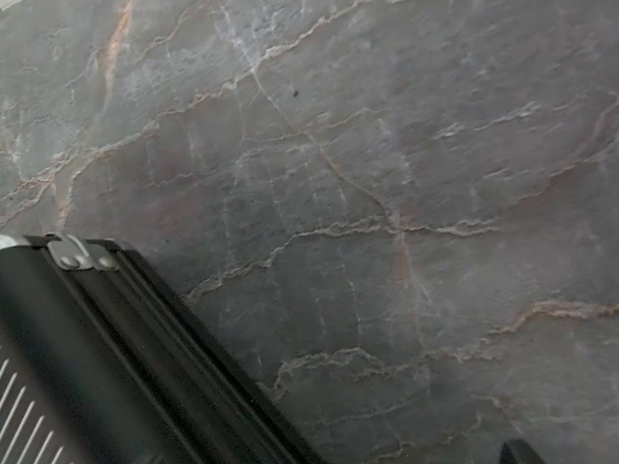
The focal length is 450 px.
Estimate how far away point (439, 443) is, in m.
0.14
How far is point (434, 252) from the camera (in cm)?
14.2
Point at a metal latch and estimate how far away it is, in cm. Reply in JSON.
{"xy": [78, 255], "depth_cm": 14.0}
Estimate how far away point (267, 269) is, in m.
0.17
